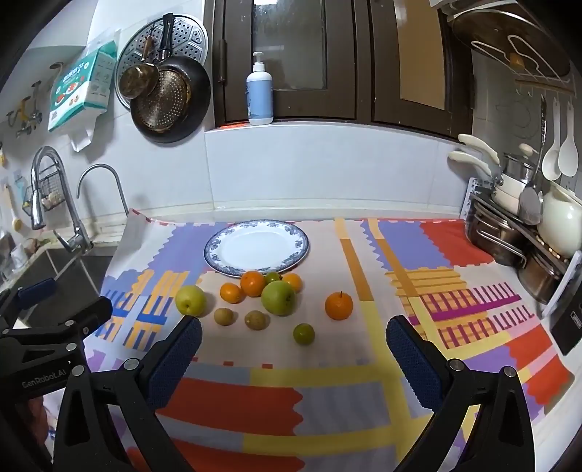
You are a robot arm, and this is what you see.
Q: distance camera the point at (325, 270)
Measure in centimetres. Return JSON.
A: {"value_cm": 40.5}
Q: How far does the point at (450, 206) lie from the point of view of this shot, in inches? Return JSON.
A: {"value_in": 21.4}
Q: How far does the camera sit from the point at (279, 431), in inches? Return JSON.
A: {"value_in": 6.9}
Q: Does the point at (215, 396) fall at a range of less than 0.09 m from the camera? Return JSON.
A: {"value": false}
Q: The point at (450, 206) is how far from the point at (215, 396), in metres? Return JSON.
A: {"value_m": 0.717}
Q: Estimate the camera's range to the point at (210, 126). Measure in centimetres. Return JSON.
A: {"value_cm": 47.2}
